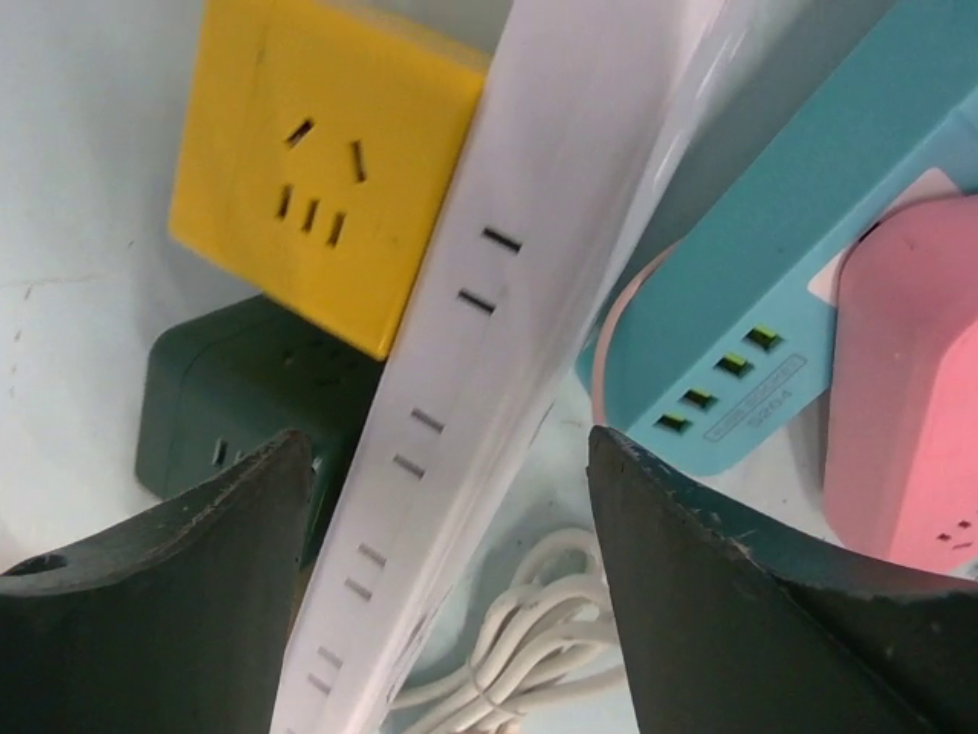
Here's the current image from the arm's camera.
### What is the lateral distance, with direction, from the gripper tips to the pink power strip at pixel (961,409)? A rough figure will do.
right 0.11m

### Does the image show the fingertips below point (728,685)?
no

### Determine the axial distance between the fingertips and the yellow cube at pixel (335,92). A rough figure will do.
around 0.03m

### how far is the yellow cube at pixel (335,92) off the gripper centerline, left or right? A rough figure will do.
left 0.02m

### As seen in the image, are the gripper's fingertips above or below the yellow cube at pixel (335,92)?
below

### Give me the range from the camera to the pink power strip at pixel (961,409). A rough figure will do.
around 0.14m

